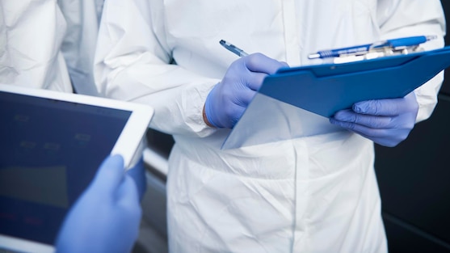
The range from the camera to the blue latex glove at (x=380, y=119) is 0.623 m.
Seen from the camera, the silver pen at (x=233, y=48) lies at a depth of 0.627 m.
